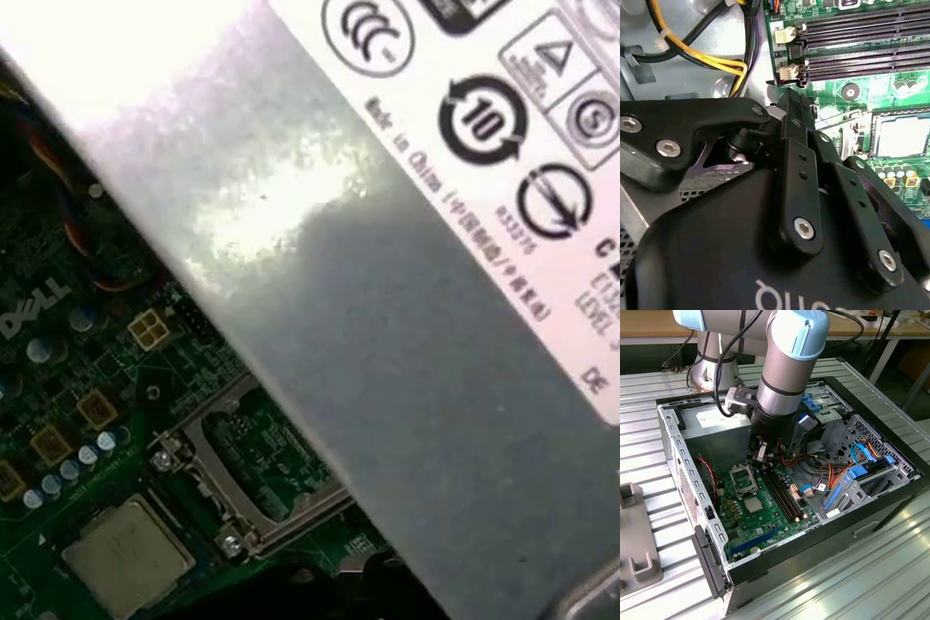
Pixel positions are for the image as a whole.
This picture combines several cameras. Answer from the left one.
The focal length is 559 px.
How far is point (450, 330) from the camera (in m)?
0.043
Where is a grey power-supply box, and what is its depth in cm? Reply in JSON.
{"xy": [507, 281], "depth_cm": 4.3}
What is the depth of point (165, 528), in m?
0.179
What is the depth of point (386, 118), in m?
0.042
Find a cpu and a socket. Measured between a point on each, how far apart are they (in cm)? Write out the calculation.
Cpu: at (127, 559), depth ≈ 17.8 cm
Socket: at (262, 470), depth ≈ 18.5 cm
Gap in the image plane ≈ 5.0 cm
Depth gap = 18.5 − 17.8 = 0.7 cm
Distance = √(gap in the image plane² + depth gap²) = √(5.0² + 0.7²) = 5.0 cm
